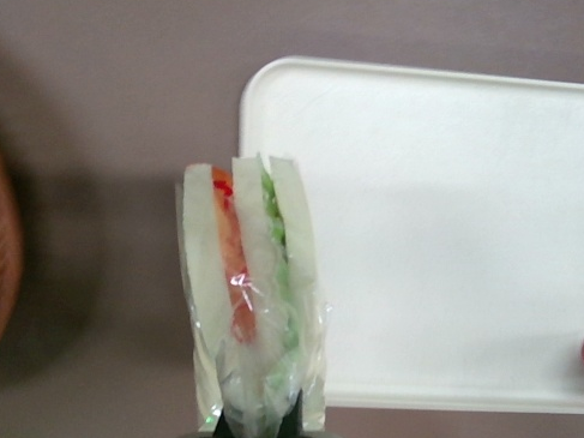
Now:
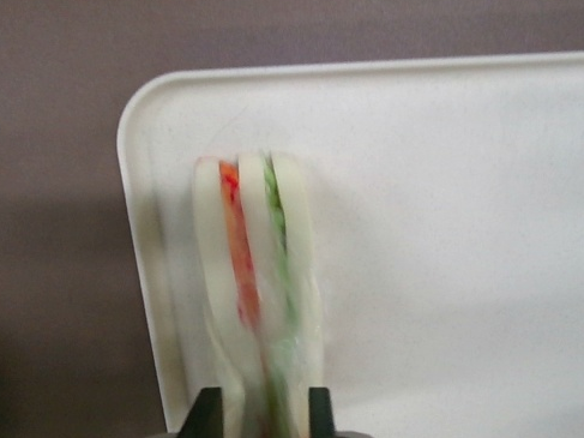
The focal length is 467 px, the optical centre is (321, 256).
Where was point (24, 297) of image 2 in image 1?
[152, 200]
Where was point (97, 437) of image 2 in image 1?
[182, 311]
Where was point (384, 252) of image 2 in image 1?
[408, 202]
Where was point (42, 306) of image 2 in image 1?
[163, 209]
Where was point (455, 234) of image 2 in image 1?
[459, 196]
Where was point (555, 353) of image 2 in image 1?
[517, 293]
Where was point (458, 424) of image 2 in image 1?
[441, 336]
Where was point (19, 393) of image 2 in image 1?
[134, 270]
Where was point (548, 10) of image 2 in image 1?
[543, 50]
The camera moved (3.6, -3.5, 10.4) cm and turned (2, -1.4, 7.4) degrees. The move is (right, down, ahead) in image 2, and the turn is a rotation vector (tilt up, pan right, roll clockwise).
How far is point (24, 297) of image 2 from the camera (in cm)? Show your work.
Match in image 1: (152, 200)
Lens distortion: small
With the camera's turn undone = (152, 200) rotated by (-2, 1.4, -7.4) degrees = (161, 238)
Shift in x = 161 - 24 = 137 px
Pixels from centre = 161 - 321 = -160 px
Depth = (focal length * move right - pixels from centre * move ahead) / shift = (467 * 3.6 - (-160) * 10.4) / 137 = (1681.2 - (-1664)) / 137 = 3345.2 / 137 = 24.4 cm
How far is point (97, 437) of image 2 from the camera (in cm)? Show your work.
Match in image 1: (182, 311)
Lens distortion: small
With the camera's turn undone = (182, 311) rotated by (-2, 1.4, -7.4) degrees = (203, 344)
Shift in x = 203 - 97 = 106 px
Pixels from centre = 203 - 321 = -118 px
Depth = (focal length * move right - pixels from centre * move ahead) / shift = (467 * 3.6 - (-118) * 10.4) / 106 = (1681.2 - (-1227.2)) / 106 = 2908.4 / 106 = 27.4 cm
